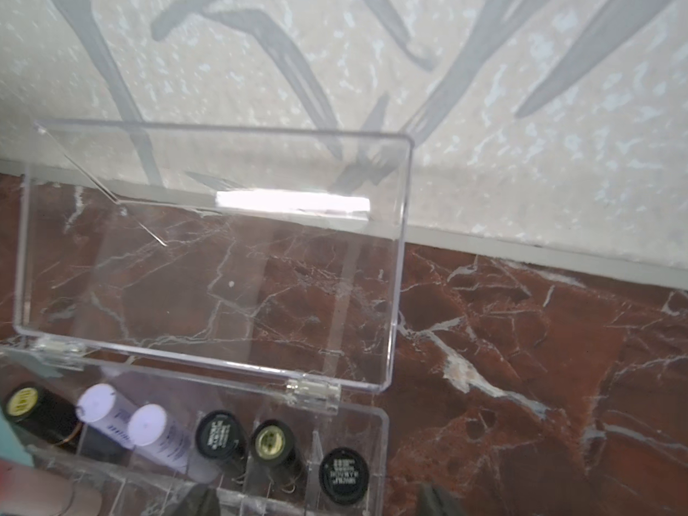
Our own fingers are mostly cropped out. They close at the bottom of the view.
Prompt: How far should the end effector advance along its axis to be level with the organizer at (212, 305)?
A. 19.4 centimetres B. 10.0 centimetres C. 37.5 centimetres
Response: A. 19.4 centimetres

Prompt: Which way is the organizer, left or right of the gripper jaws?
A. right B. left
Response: B. left

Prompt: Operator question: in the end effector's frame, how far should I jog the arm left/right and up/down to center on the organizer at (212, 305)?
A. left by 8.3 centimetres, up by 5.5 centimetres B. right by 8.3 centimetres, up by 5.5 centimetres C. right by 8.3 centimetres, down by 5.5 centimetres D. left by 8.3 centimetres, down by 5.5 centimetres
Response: D. left by 8.3 centimetres, down by 5.5 centimetres

